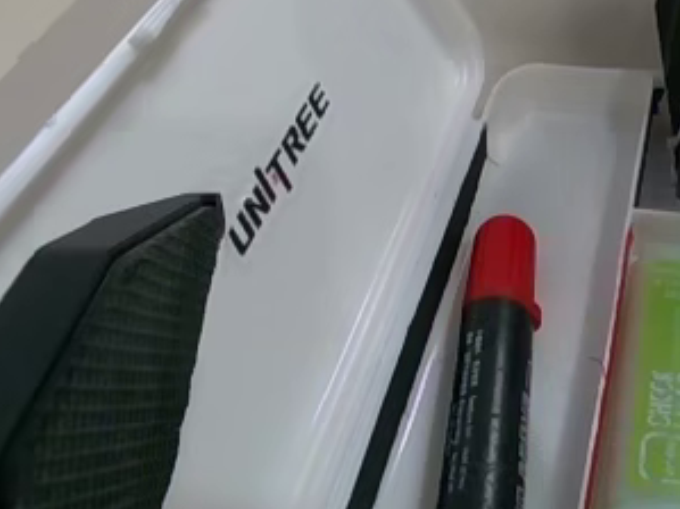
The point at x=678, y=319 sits 8.5 in from the camera.
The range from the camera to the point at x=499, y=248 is 9.5 in.
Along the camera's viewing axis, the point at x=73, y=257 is 3.1 in out.
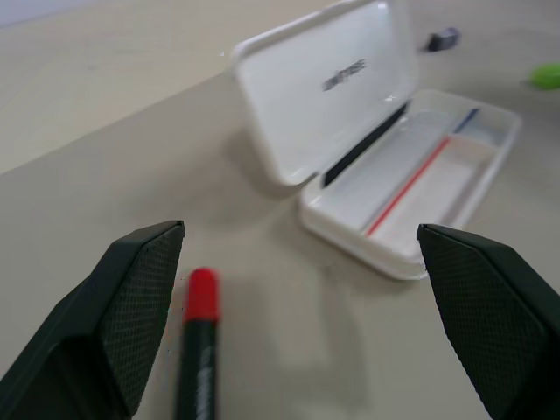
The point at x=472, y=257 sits 3.0 in from the camera.
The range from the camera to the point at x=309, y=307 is 7.0 in.
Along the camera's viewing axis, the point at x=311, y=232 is 8.4 in out.
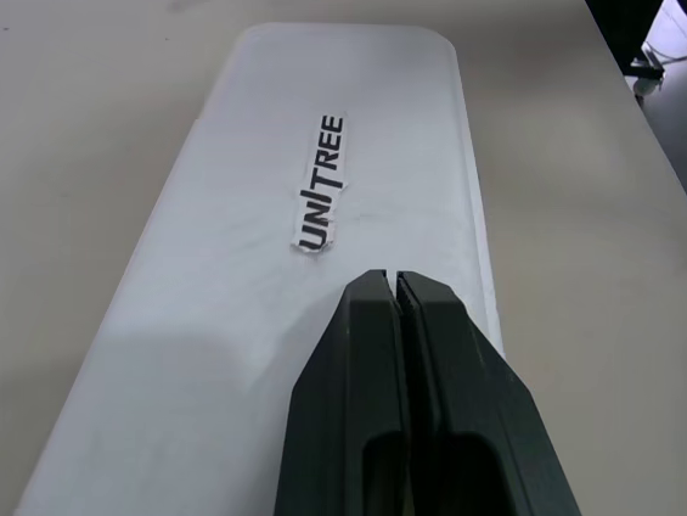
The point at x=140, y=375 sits 3.7 in from the camera.
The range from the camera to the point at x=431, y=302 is 3.0 in.
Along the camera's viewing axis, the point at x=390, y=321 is 2.9 in out.
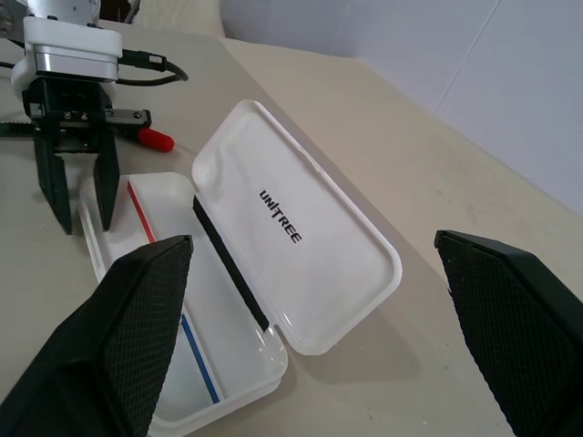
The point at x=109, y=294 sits 2.6 in from the camera.
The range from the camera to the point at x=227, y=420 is 7.8 in.
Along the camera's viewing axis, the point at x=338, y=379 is 9.2 in out.
